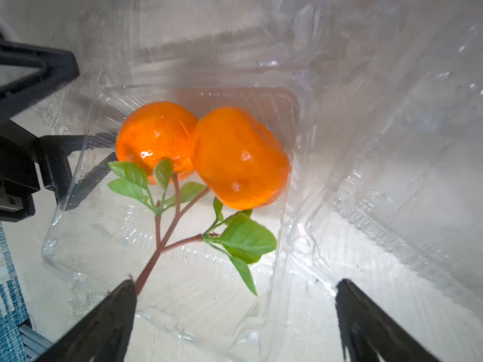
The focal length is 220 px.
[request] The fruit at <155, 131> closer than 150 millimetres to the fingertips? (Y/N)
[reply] Y
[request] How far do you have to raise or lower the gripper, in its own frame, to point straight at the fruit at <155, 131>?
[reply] up by 43 millimetres
